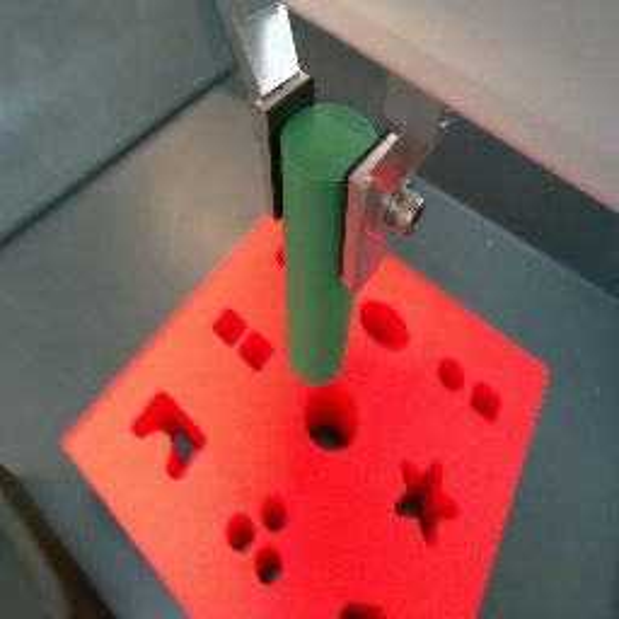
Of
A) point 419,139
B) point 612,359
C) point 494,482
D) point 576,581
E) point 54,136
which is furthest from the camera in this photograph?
point 54,136

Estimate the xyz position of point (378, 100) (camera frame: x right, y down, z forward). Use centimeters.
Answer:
(8.3, -17.1, 40.9)

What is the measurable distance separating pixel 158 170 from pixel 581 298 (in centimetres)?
44.7

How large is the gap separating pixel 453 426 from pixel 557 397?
0.440ft

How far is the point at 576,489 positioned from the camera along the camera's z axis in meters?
0.277

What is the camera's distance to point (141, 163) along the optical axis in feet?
1.390

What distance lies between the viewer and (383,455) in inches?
9.12

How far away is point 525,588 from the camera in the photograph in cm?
24.6

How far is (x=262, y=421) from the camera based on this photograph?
23.8cm

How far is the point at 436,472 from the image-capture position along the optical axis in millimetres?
234

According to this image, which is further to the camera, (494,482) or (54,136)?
(54,136)

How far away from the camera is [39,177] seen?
0.378m

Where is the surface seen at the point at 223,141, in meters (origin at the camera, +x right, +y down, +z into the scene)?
(-0.094, -0.149, 0.446)

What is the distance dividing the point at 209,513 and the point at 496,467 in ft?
0.571

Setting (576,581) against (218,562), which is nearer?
(218,562)

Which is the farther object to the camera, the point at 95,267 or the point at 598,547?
the point at 95,267

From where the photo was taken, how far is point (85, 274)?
34.9 cm

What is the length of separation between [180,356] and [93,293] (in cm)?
13.8

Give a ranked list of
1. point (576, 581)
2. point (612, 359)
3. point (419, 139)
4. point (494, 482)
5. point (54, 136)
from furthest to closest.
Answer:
point (54, 136), point (612, 359), point (576, 581), point (494, 482), point (419, 139)

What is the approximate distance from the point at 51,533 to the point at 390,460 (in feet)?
0.710

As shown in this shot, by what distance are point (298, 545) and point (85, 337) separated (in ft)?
0.746

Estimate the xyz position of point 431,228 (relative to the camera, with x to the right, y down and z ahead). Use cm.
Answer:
(13.6, -6.4, 39.6)

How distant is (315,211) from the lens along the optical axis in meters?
0.123
